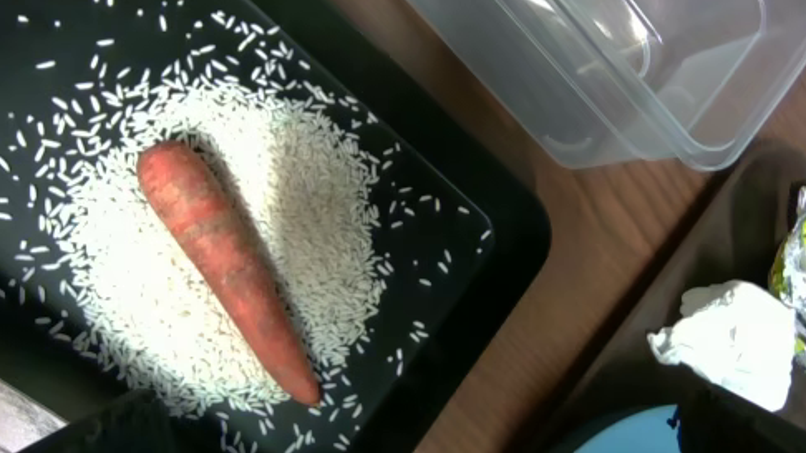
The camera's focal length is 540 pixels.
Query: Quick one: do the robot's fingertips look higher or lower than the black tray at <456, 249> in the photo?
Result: lower
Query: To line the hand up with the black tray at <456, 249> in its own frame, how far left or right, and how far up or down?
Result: right 19 mm; down 62 mm
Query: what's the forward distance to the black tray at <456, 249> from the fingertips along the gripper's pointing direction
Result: approx. 175 mm
